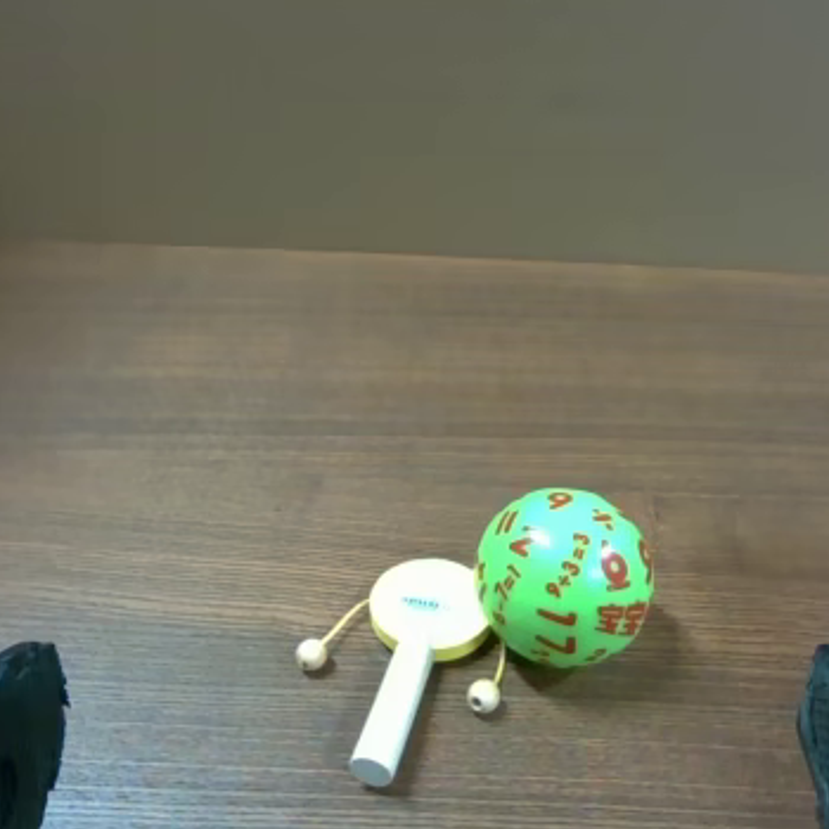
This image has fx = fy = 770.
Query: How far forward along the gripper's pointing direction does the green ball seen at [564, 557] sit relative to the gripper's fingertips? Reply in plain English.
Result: In the gripper's forward direction, the gap from the tips to the green ball seen at [564, 557] measures 5.6 inches.
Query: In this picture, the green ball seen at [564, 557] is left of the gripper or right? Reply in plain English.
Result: Relative to the end effector, the green ball seen at [564, 557] falls on the right.
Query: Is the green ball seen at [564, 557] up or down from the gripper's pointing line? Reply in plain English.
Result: In the end effector's frame, the vertical direction toward the green ball seen at [564, 557] is down.
